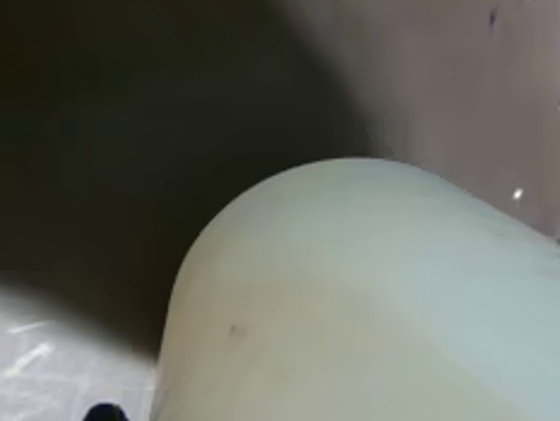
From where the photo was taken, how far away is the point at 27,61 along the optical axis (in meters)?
0.113

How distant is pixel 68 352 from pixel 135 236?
23 millimetres

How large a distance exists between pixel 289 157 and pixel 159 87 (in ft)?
0.091

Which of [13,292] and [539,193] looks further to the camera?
[539,193]

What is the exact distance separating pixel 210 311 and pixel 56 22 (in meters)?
0.050

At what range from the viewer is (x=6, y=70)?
0.112m

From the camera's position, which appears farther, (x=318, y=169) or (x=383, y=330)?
(x=318, y=169)

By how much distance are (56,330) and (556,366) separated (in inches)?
3.27

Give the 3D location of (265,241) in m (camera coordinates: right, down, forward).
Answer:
(-0.003, 0.004, 0.110)

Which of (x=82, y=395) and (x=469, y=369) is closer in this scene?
(x=469, y=369)

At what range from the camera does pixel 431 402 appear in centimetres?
6.9

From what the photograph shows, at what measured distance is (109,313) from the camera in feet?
0.434

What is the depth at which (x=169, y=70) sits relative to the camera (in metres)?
0.124

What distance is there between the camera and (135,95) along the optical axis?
123mm

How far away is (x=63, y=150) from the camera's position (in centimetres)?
12.0

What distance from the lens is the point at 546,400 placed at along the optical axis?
68 millimetres

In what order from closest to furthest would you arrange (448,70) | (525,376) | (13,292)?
1. (525,376)
2. (13,292)
3. (448,70)

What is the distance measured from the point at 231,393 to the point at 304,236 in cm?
3.1

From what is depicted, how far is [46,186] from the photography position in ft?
0.395

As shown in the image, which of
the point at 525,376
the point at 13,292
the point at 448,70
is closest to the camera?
the point at 525,376

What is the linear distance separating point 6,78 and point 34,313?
4.0 cm

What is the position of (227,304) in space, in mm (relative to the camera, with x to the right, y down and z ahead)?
(-7, 12, 99)

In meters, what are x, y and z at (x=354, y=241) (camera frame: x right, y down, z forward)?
(0.009, 0.004, 0.102)
